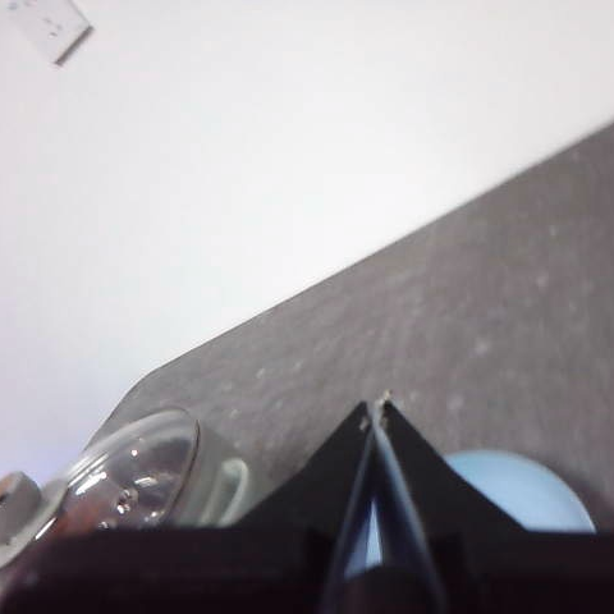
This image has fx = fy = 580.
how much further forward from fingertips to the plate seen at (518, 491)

about 17.8 centimetres

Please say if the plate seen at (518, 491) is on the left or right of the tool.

right

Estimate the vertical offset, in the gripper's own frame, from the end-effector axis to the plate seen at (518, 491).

down by 16.6 centimetres

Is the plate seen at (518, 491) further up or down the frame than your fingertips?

down

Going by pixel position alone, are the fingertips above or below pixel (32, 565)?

above

